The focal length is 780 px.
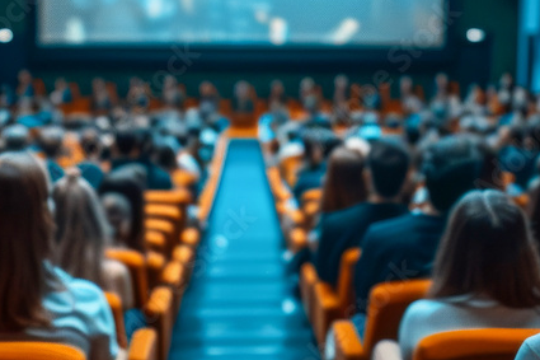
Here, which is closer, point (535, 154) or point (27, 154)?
point (27, 154)

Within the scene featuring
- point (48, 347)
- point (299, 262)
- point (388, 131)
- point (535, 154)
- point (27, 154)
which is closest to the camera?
point (48, 347)

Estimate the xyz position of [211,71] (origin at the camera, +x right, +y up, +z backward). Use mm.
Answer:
(-1307, 2415, -17117)

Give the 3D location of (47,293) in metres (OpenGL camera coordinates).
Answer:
(-0.61, -0.31, -2.14)

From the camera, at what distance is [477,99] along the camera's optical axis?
507 inches

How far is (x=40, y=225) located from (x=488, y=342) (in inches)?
46.3

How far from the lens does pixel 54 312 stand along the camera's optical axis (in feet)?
7.00

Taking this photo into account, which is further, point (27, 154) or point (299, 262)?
point (299, 262)

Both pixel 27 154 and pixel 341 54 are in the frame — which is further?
pixel 341 54

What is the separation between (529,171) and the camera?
5.77m

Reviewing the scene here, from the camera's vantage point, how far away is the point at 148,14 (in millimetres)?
16084

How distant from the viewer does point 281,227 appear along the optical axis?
6.43m

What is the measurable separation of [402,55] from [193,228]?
12029 millimetres

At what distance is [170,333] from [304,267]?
0.76 m

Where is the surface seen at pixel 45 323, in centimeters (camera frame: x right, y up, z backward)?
(-60, -38, -209)

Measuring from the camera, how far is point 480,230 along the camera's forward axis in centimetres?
213

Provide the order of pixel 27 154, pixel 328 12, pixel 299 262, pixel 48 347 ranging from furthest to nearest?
pixel 328 12 > pixel 299 262 > pixel 27 154 > pixel 48 347

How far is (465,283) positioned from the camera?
7.23ft

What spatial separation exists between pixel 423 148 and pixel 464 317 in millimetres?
3444

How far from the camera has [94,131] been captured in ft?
22.9

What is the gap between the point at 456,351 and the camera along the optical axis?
1.87 m

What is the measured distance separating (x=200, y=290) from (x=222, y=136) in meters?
8.52

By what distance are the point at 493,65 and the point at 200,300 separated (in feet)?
45.8
